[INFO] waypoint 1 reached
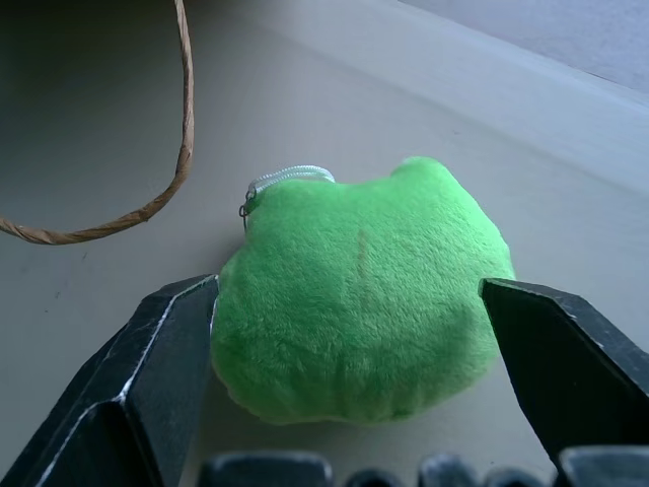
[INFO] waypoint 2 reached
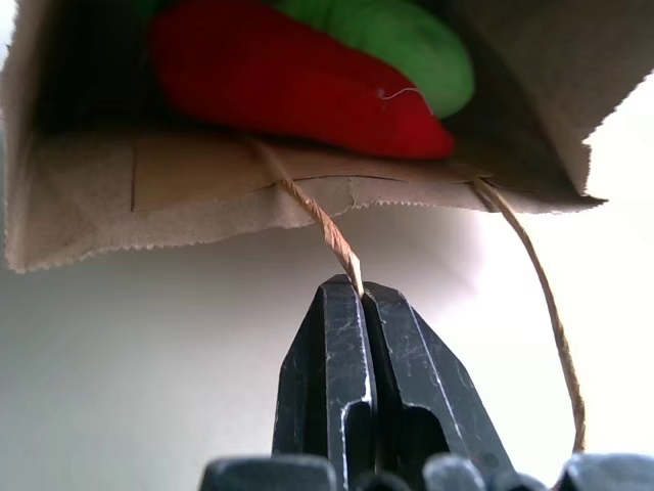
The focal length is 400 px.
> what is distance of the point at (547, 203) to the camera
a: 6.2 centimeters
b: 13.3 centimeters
b
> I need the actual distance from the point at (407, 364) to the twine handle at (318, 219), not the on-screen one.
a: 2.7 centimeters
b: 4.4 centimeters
b
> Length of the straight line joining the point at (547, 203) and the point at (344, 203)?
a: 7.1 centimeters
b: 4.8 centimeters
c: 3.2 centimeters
a
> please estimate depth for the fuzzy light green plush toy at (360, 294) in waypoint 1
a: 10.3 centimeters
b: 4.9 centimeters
a
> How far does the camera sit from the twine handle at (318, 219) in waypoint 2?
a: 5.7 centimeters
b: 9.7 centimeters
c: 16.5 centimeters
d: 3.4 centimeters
b
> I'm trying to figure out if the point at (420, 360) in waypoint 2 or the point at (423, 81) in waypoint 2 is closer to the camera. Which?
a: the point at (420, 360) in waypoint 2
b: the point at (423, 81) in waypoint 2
a
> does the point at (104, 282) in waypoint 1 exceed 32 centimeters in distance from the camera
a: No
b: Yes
a
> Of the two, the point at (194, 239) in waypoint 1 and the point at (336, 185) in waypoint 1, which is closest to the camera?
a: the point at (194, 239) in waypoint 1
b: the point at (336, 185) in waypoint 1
b
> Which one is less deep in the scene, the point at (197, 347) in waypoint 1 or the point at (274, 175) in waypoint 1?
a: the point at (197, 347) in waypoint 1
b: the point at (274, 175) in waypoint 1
a
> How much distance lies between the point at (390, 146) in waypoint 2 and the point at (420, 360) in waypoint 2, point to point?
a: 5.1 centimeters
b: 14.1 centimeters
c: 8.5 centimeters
c
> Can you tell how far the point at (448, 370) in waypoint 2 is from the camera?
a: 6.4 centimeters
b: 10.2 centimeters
a
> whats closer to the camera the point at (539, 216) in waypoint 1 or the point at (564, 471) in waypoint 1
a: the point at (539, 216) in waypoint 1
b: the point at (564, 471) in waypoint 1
b
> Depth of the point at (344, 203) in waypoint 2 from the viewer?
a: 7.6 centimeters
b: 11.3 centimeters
b
